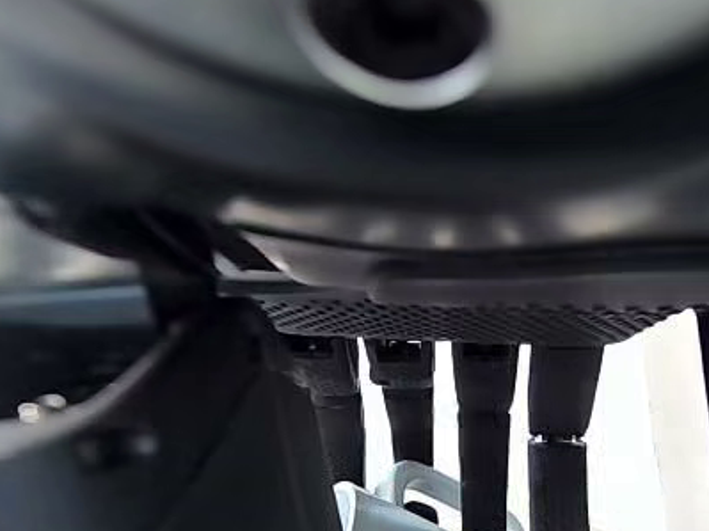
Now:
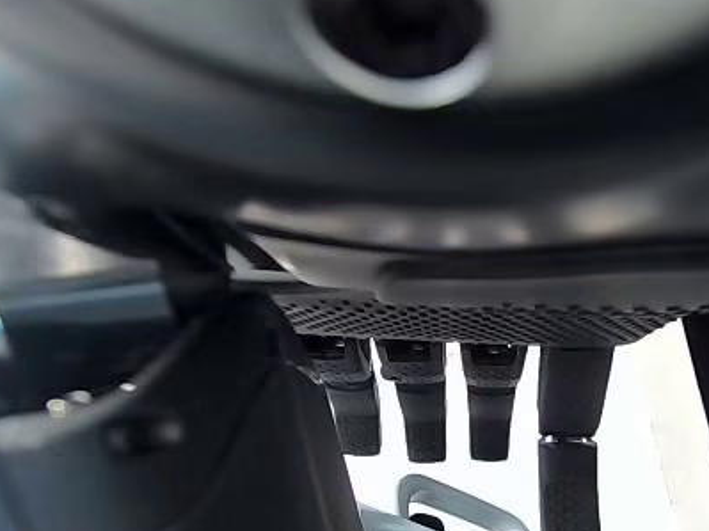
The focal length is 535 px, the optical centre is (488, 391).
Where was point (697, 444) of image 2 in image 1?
[694, 429]
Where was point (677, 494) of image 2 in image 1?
[669, 477]
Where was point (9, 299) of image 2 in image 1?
moved
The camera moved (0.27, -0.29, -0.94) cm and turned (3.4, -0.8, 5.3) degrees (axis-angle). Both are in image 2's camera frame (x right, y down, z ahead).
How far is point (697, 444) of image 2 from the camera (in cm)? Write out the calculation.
Match in image 1: (694, 429)
Lens distortion: small
Corrected for the turn = (694, 429) rotated by (-3.4, 0.8, -5.3) degrees = (708, 442)
Disparity in x = 708 − 697 = 11 px
Pixels from centre = 708 − 488 = 220 px
Depth = (focal length × move right − pixels from centre × move ahead) / disparity = (535 × 0.27 − 220 × (-0.94)) / 11 = (144.45 − (-206.8)) / 11 = 351.25 / 11 = 31.9 cm
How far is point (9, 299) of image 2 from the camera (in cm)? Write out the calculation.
Match in image 1: it moved, so can't triangulate
Estimated depth ≈ 4.7 cm
